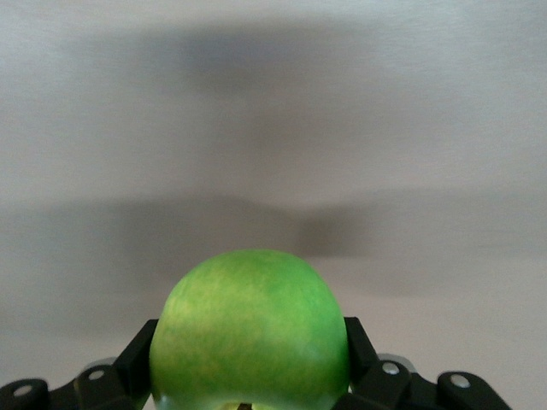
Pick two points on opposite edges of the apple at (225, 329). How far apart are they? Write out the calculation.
True span ≈ 7.1 cm
Edges: (155, 329), (345, 329)
Apparent span = 345 - 155 = 190 px
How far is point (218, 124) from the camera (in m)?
0.187
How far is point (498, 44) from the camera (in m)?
0.152
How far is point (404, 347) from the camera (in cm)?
24.8
